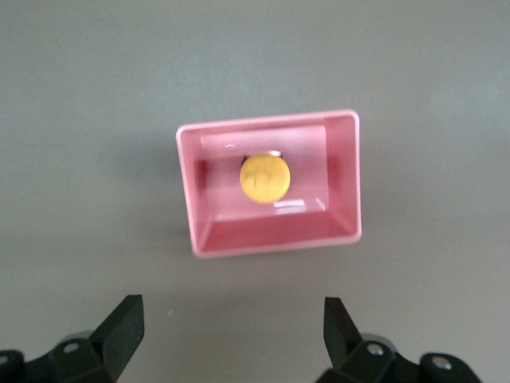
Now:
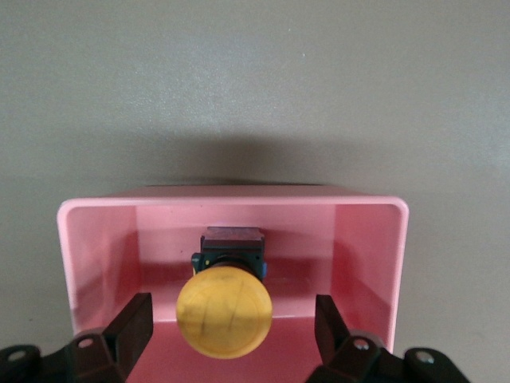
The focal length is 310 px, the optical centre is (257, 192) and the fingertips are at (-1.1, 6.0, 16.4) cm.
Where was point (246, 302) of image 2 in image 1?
[276, 168]
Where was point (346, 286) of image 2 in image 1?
[336, 182]
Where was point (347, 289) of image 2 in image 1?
[337, 183]
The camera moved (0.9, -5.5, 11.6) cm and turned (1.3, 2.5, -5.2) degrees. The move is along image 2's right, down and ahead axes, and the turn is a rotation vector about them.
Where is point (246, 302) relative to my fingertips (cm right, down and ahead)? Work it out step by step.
Match in image 1: (276, 168)
Lens distortion: small
With the camera's turn undone = (276, 168) rotated by (-1.3, -2.5, 5.2) degrees = (264, 176)
Disparity in y = 176 - 302 = -126 px
Pixels from centre = 176 - 192 = -16 px
Depth = (focal length * move down - pixels from centre * move ahead) / disparity = (310 * (-5.5) - (-16) * 11.6) / (-126) = (-1705 - (-185.6)) / (-126) = -1519.4 / (-126) = 12.1 cm
Right of the camera = (x - centre x) * depth / focal length = (246 - 257) * 12.1 / 310 = -0.4 cm
Down from the camera = (y - centre y) * depth / focal length = (302 - 192) * 12.1 / 310 = 4.3 cm
From the fingertips = (right, down, depth) - fingertips = (-0.4, 4.3, 12.1) - (-1.1, 6.0, 16.4) = (0.7, -1.7, -4.3) cm
Between the fingers? no
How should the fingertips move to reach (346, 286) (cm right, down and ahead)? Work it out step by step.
Match in image 1: (336, 182)
Lens distortion: small
With the camera's turn undone = (336, 182) rotated by (-1.3, -2.5, 5.2) degrees = (322, 196)
Disparity in y = 196 - 286 = -90 px
Pixels from centre = 196 - 192 = 4 px
Depth = (focal length * move down - pixels from centre * move ahead) / disparity = (310 * (-5.5) - 4 * 11.6) / (-90) = (-1705 - 46.4) / (-90) = -1751.4 / (-90) = 19.5 cm
Right of the camera = (x - centre x) * depth / focal length = (346 - 257) * 19.5 / 310 = 5.6 cm
Down from the camera = (y - centre y) * depth / focal length = (286 - 192) * 19.5 / 310 = 5.9 cm
From the fingertips = (right, down, depth) - fingertips = (5.6, 5.9, 19.5) - (-1.1, 6.0, 16.4) = (6.7, -0.1, 3.1) cm
Between the fingers? no
